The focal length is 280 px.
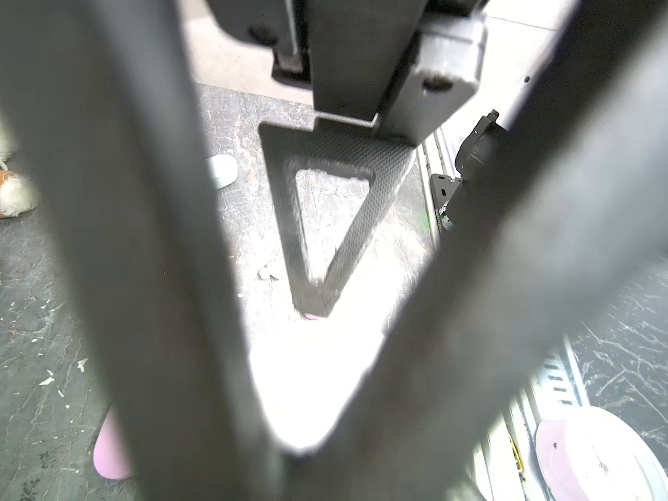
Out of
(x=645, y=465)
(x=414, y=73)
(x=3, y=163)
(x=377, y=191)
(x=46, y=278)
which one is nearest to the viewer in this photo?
(x=414, y=73)

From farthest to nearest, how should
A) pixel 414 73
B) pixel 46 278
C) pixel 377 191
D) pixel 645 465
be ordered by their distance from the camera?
pixel 46 278
pixel 645 465
pixel 377 191
pixel 414 73

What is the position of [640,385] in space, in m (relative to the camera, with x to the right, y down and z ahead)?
(0.339, 0.140, 0.322)

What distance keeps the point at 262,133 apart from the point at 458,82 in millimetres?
74

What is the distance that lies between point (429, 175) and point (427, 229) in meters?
0.13

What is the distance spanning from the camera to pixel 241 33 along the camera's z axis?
6.6 centimetres

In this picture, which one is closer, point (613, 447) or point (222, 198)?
point (613, 447)

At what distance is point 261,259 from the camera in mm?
341

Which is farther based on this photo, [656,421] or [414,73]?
[656,421]

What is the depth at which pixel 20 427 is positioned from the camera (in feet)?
0.73

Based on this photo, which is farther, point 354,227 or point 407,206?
point 407,206

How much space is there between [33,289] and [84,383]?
0.12 m

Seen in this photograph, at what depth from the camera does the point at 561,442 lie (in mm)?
248

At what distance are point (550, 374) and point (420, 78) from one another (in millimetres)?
365

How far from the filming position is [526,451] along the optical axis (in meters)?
0.27

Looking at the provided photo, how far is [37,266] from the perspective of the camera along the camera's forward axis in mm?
294

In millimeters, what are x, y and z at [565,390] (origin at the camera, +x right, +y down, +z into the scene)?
(244, 137, 306)

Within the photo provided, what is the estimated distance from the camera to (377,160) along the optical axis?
4.50 inches

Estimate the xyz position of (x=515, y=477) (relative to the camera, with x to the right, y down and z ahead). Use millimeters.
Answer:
(158, 185, 256)

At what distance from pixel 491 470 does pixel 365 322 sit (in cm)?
15.8

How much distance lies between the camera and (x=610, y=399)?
308mm

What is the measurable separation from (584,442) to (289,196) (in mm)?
331

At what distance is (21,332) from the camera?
259mm
